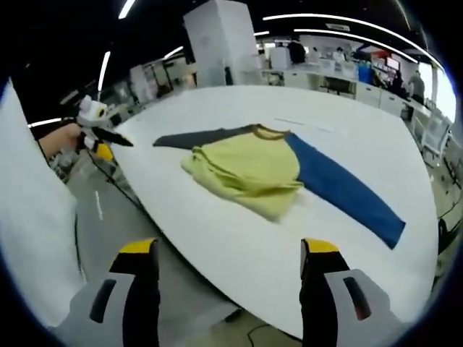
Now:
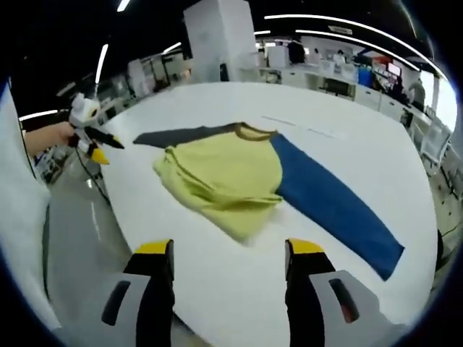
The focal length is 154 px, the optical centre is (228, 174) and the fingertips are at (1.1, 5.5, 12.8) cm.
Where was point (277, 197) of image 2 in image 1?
[298, 182]
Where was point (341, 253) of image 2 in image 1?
[352, 226]
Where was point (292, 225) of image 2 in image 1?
[312, 206]
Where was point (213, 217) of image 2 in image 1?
[246, 203]
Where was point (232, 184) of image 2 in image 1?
[259, 176]
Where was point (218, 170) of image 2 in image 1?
[245, 165]
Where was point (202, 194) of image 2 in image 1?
[235, 185]
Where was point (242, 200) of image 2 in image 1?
[270, 187]
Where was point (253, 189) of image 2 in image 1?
[278, 178]
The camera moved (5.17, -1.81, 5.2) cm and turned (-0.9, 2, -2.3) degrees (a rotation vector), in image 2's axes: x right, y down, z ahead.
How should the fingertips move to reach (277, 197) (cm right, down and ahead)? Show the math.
Same point in image 1: (298, 182)
Lens distortion: too large to triangulate
Depth by eye ≈ 23.8 cm
Right of the camera ≈ 7.8 cm
Down from the camera ≈ 3.7 cm
From the fingertips = (right, down, depth) - fingertips = (7.8, 3.7, 23.8) - (1.1, 5.5, 12.8) = (6.7, -1.8, 11.0) cm
Between the fingers? no
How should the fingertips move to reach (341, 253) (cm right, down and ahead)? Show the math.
Same point in image 1: (352, 226)
Lens distortion: too large to triangulate
Depth by eye ≈ 17.0 cm
Right of the camera ≈ 17.8 cm
Down from the camera ≈ 12.6 cm
From the fingertips = (right, down, depth) - fingertips = (17.8, 12.6, 17.0) - (1.1, 5.5, 12.8) = (16.7, 7.1, 4.2) cm
Between the fingers? no
